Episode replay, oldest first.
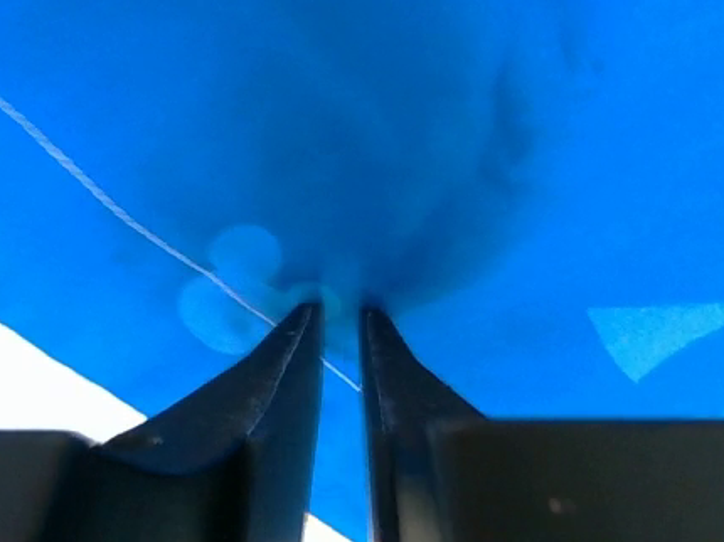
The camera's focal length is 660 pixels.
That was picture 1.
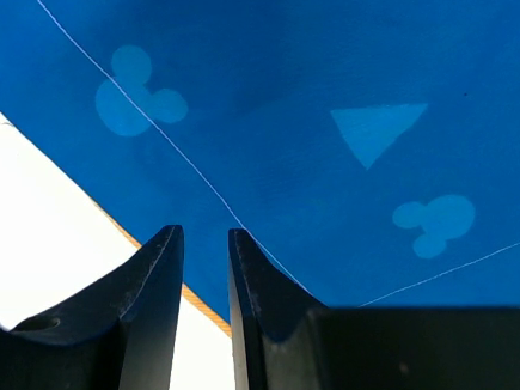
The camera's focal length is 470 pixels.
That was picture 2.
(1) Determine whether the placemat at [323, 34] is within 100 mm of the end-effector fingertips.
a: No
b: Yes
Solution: b: Yes
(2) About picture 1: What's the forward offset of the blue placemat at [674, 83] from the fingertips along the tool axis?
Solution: 11 mm
